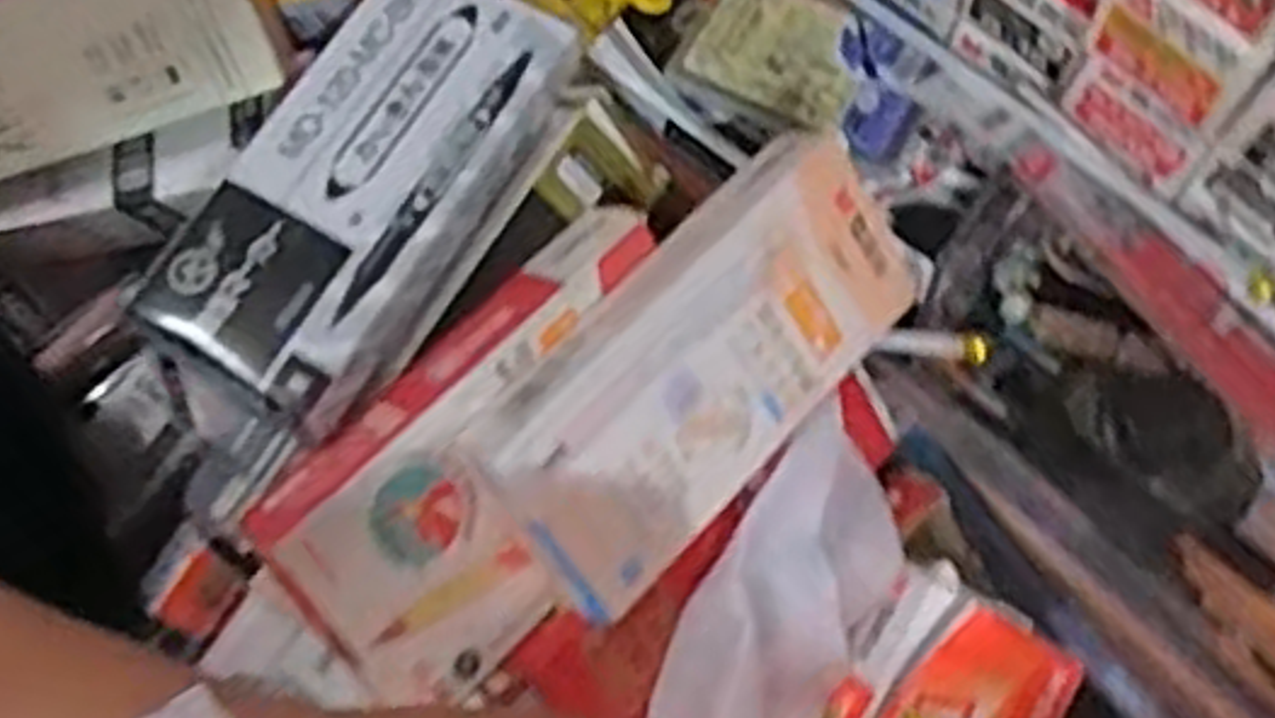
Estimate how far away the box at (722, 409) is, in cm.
42.3
